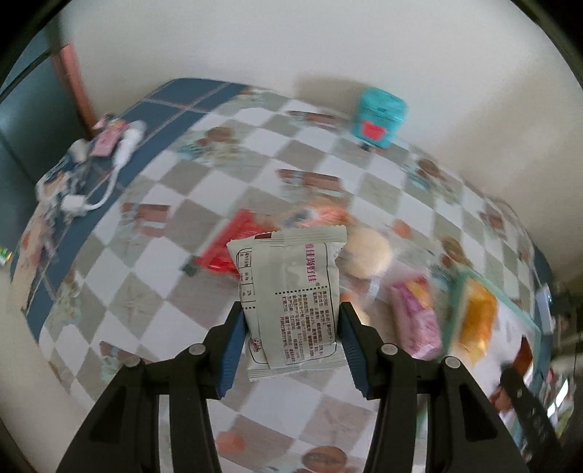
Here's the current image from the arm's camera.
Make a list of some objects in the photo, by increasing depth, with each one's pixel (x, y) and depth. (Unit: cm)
1. pink snack package: [418, 332], 19.6 cm
2. red snack packet: [216, 258], 20.4 cm
3. teal plastic box: [449, 331], 21.6 cm
4. round beige bun: [369, 254], 22.3 cm
5. teal plastic box: [380, 113], 29.0 cm

